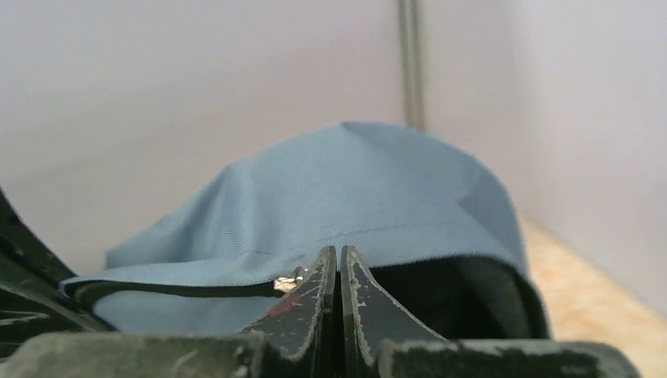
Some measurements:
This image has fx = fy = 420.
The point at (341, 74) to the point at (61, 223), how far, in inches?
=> I'd say 20.2 in.
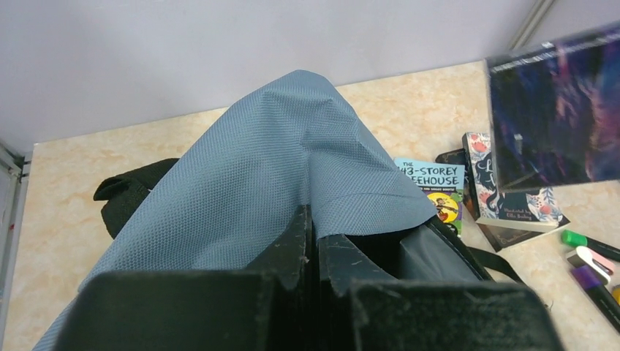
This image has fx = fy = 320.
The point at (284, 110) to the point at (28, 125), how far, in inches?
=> I'd say 25.9 in.
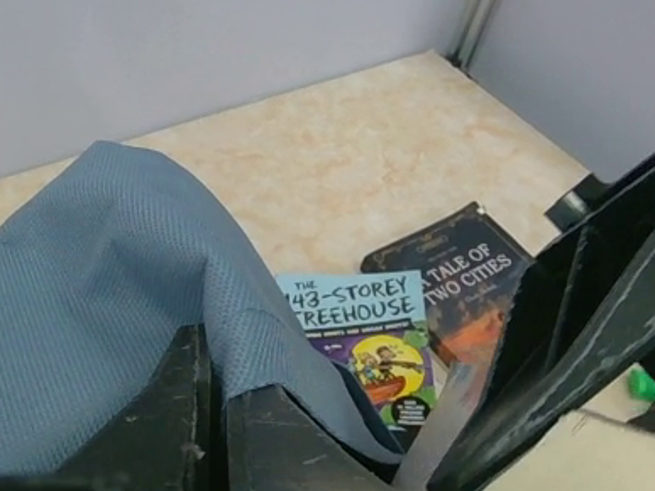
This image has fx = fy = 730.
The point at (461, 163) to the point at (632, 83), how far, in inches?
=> I'd say 8.9 in.
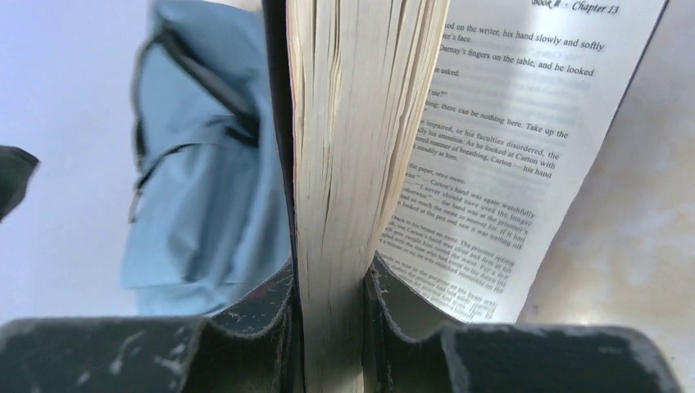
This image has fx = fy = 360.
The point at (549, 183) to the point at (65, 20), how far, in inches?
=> I'd say 32.1 in.
